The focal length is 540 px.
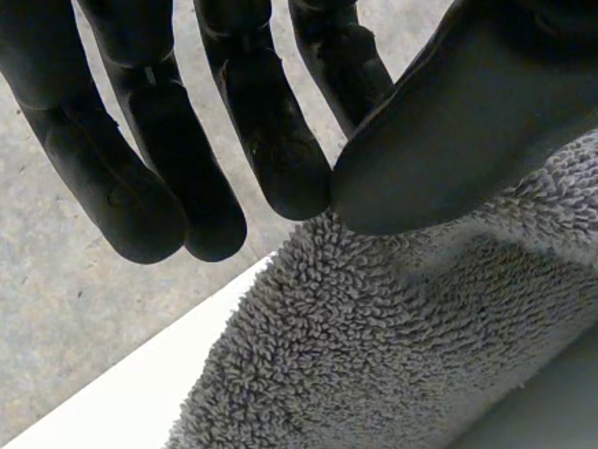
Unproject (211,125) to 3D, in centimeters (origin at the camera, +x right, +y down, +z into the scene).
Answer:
(-11.4, -12.8, 71.9)

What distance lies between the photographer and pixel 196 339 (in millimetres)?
593

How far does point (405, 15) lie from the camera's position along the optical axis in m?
0.809

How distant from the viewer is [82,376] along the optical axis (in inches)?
26.02

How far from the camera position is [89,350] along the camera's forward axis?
26.21 inches

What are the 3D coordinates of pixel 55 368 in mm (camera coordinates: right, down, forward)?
(-301, 178, 652)

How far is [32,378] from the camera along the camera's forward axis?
0.643m

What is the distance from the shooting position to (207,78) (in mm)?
714

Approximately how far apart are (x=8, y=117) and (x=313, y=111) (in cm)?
38.2

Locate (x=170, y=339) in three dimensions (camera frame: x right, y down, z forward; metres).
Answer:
(-0.154, 0.139, 0.639)

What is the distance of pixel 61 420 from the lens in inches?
23.49

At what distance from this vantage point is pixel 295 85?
0.753 meters

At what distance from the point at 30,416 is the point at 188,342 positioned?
23.1 centimetres

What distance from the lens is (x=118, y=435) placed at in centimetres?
47.8
